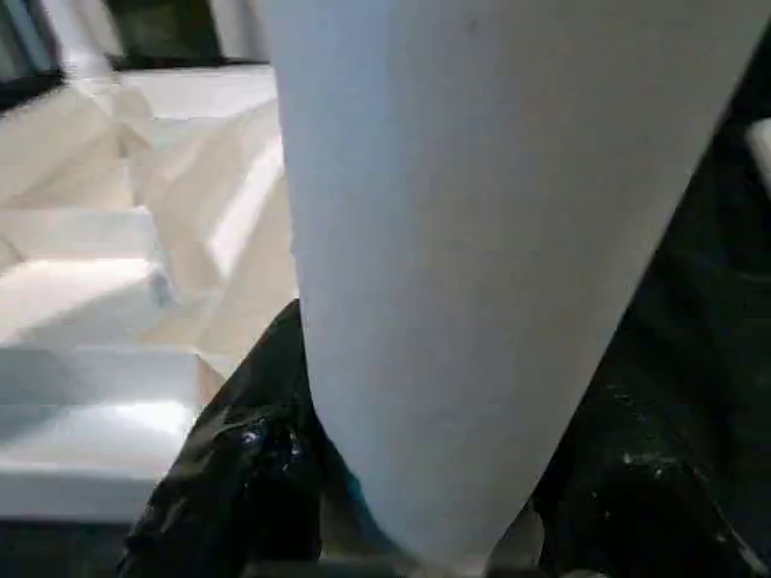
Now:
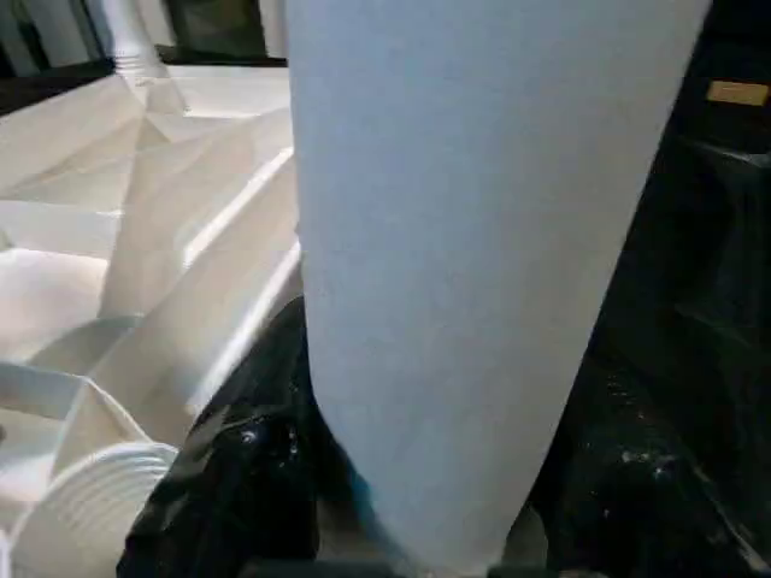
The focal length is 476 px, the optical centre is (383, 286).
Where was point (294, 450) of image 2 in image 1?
on the gripper
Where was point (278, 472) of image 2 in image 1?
on the gripper
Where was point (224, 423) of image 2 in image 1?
on the gripper
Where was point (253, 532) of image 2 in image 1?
on the gripper
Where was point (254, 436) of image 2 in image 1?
on the gripper
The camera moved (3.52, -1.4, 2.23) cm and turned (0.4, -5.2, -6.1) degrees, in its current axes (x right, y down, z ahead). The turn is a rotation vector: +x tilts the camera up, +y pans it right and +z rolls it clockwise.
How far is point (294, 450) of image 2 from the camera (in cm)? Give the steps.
Same point in image 1: it moves with the camera, so can't triangulate
Depth ~ 6.8 cm
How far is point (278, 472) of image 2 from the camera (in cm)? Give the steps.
Same point in image 1: it moves with the camera, so can't triangulate
Depth ~ 6.6 cm
